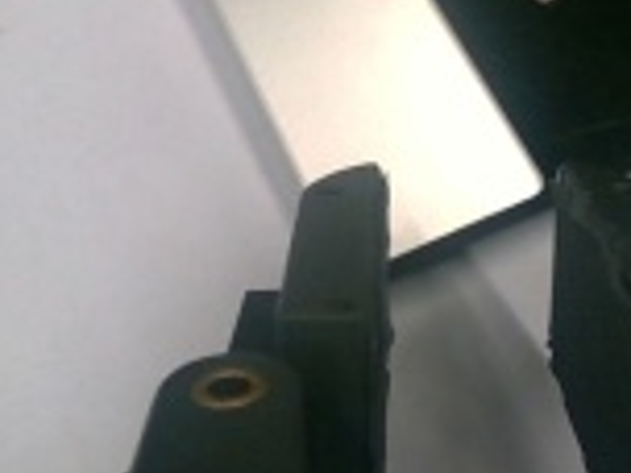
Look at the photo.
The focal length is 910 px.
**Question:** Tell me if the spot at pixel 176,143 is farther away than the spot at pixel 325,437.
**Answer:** yes

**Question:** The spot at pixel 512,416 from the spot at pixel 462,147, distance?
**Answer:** 3.5 cm

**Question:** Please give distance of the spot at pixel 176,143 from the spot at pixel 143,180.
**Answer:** 0.7 cm

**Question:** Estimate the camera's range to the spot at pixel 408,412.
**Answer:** 11.2 cm

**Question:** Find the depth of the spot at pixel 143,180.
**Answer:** 12.4 cm

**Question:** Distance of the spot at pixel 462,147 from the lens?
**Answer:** 11.9 cm

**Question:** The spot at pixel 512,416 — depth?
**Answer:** 11.1 cm

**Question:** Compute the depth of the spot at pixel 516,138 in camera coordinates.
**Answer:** 11.5 cm

